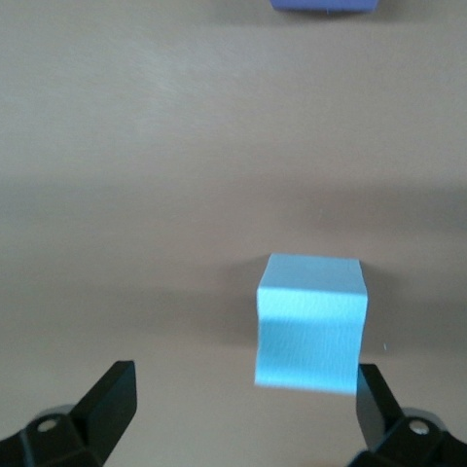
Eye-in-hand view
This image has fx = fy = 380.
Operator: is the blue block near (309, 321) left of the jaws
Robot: Nope
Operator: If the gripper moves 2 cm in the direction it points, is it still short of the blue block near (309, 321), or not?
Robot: Yep
